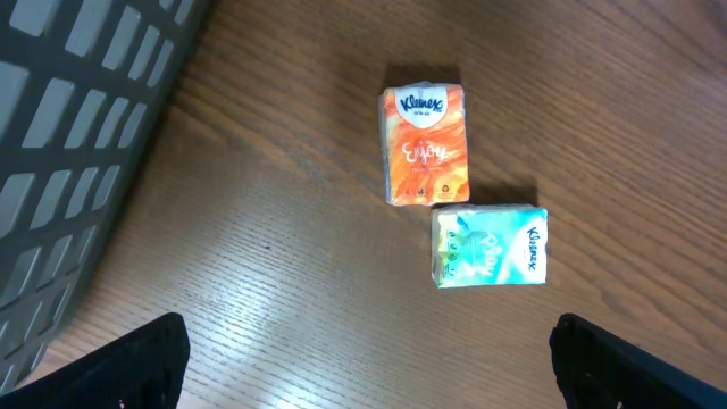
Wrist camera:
tool tip to the orange Kleenex pack at x=423, y=107, distance please

Around 16.8 centimetres.

Say how far the tool tip is from the green packet at x=489, y=238.

Around 16.3 centimetres.

